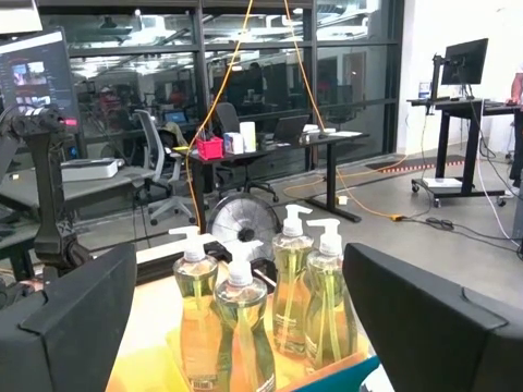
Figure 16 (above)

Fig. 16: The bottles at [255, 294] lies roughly 314 mm from the fingertips.
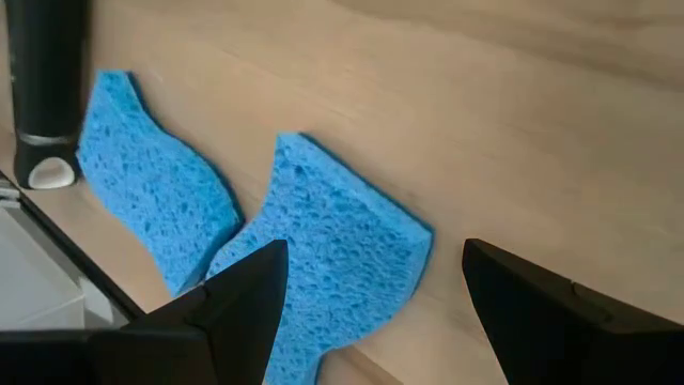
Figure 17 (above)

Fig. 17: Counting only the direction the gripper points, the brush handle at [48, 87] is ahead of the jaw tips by 104 mm.
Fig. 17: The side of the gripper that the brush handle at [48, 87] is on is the left.
